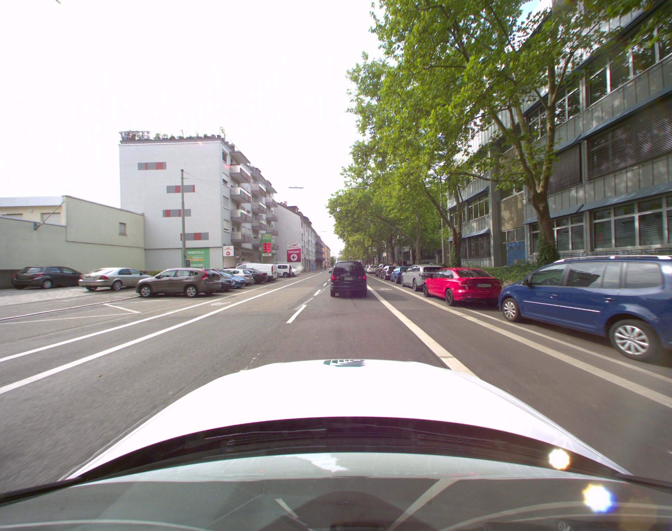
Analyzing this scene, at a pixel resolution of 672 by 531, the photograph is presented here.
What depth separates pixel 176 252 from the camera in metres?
29.8

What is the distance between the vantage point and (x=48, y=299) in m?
12.2

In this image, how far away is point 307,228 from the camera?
66103mm

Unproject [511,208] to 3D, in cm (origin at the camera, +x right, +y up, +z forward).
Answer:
(1383, 447, 2039)

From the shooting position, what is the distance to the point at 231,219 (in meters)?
32.3

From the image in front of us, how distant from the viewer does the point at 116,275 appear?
16.2 meters

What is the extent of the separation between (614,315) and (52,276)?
26.9 metres

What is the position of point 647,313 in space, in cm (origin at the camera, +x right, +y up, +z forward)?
(464, -74, 380)

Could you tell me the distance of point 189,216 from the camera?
97.0ft

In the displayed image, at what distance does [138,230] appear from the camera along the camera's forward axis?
29.0 meters

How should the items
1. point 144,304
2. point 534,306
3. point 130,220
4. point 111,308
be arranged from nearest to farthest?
point 534,306, point 111,308, point 144,304, point 130,220

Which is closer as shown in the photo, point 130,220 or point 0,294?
point 0,294

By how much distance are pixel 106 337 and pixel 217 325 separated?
236 cm

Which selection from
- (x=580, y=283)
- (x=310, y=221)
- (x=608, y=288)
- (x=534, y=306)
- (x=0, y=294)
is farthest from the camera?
(x=310, y=221)

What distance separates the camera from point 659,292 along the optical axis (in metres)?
3.72

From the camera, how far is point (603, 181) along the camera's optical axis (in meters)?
12.6

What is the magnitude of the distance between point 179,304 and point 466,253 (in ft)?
84.2

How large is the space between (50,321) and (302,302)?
8160mm

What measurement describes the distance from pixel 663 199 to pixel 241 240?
33900 mm

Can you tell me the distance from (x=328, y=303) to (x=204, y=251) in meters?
25.4

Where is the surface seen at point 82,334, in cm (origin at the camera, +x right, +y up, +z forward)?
(-668, -179, 650)

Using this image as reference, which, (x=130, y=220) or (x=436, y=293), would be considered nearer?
(x=436, y=293)

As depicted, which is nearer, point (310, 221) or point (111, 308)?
point (111, 308)
